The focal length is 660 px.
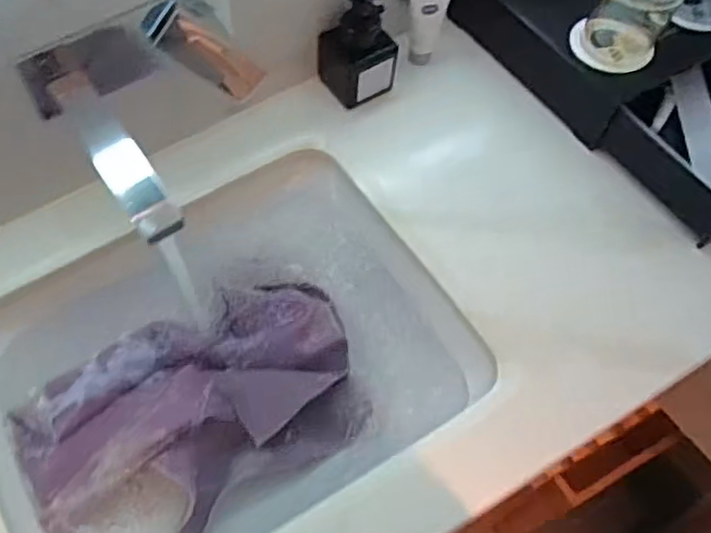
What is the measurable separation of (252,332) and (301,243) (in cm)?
12.1

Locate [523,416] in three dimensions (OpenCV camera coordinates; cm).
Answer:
(16.9, 15.5, 70.5)

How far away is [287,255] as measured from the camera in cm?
76.4

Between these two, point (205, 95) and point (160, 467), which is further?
point (205, 95)

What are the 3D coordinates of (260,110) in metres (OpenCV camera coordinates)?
(-0.111, -0.179, 0.759)

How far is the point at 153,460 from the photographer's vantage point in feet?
2.06

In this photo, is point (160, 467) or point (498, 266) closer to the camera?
point (160, 467)

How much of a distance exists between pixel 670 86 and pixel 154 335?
640 mm

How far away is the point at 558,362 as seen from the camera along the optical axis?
0.71 metres

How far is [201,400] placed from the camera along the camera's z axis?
2.166ft

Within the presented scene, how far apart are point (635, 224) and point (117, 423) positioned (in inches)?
22.65

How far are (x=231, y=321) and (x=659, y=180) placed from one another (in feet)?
1.55

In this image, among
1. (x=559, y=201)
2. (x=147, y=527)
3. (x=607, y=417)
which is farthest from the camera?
(x=559, y=201)

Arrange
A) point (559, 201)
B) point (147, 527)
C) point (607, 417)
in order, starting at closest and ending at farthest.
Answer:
point (147, 527)
point (607, 417)
point (559, 201)

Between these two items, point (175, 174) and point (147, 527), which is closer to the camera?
point (147, 527)

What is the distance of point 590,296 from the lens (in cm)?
72.9

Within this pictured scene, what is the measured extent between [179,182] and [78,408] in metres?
0.27

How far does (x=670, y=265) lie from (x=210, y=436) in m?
0.50

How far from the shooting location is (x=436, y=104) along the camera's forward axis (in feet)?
2.64

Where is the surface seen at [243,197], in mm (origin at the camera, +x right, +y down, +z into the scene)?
(-132, -80, 762)

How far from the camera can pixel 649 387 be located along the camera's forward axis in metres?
0.69

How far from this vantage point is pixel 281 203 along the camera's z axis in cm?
76.4

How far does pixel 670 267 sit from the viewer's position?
2.373 feet
